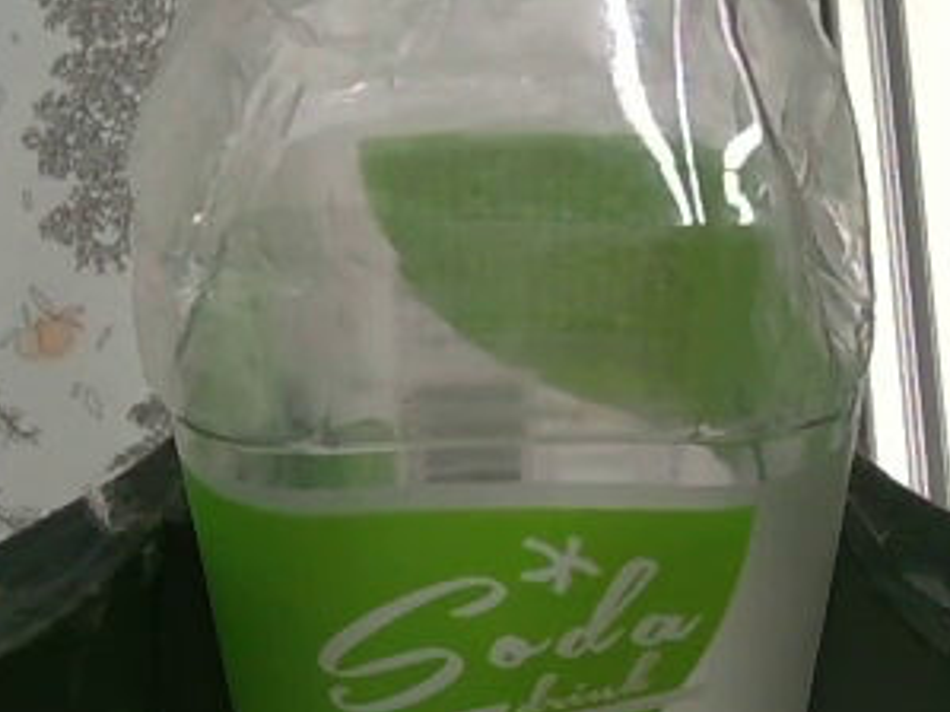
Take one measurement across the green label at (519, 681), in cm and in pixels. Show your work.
Physical span ≈ 3.7 cm
Edge pixels: (228, 668), (700, 690)
Apparent span = √((700 - 228)² + (690 - 668)²) = 473 px
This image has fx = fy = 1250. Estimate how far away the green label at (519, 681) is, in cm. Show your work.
Distance = focal length × physical span / apparent span = 1250 × 3.7 / 473 = 9.8 cm
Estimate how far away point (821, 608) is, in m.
0.099
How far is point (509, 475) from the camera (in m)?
0.083
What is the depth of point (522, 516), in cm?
8.4
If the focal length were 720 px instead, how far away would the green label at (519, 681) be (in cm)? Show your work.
Distance = focal length × physical span / apparent span = 720 × 3.7 / 473 = 5.6 cm
